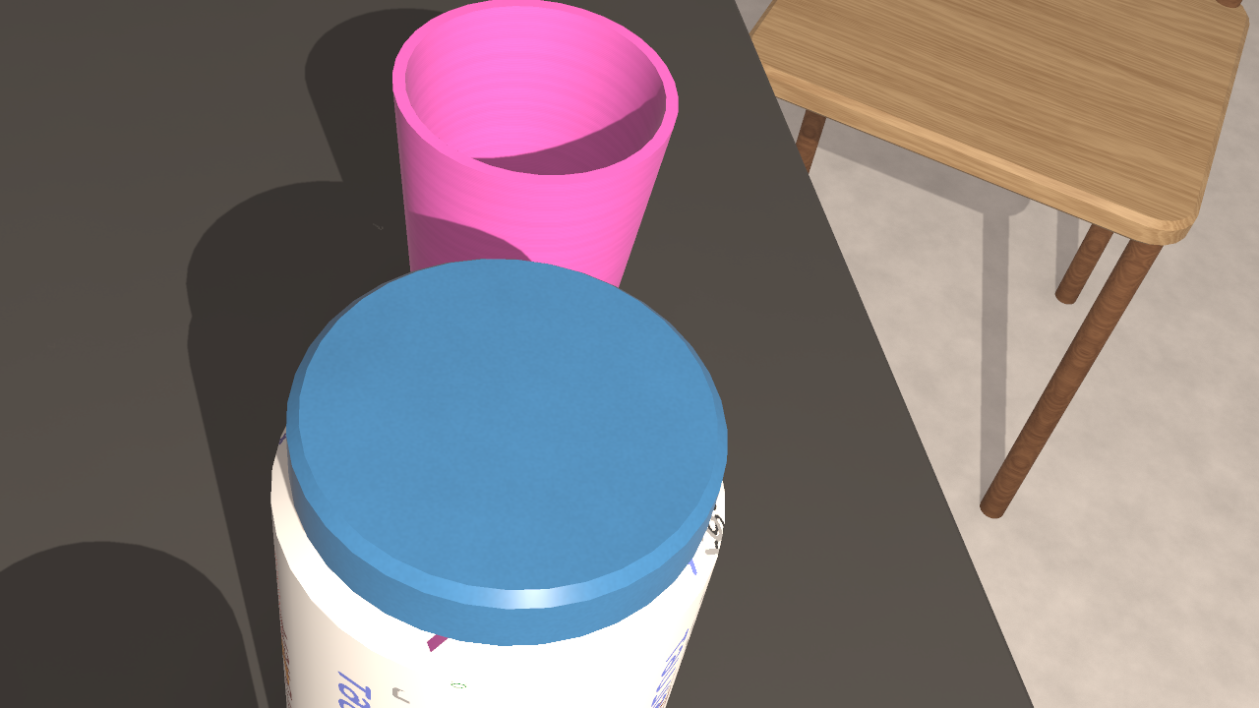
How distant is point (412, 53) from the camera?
0.348m

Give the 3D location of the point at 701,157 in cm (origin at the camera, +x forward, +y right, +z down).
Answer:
(50.7, 2.5, -6.9)

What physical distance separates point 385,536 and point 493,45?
19.0 cm

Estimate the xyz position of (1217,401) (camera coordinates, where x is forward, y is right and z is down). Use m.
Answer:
(1.773, 0.723, 0.059)

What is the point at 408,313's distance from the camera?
0.801 ft

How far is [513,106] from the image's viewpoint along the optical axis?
0.387 metres

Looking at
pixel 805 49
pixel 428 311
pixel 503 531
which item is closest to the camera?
pixel 503 531

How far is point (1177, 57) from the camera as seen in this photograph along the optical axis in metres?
1.430

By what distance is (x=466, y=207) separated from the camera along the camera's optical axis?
336mm

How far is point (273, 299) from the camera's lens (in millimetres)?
437

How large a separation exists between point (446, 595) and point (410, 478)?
0.021 metres

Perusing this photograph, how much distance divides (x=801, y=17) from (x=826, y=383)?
1000mm

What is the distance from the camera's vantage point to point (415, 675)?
22.4 cm

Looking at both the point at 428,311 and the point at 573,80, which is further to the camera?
the point at 573,80

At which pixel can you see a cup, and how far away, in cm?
[530,120], 39.1 cm

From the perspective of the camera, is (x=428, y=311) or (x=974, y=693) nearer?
(x=428, y=311)

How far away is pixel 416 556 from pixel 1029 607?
1.419m

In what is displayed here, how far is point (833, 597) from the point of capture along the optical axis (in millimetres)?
396
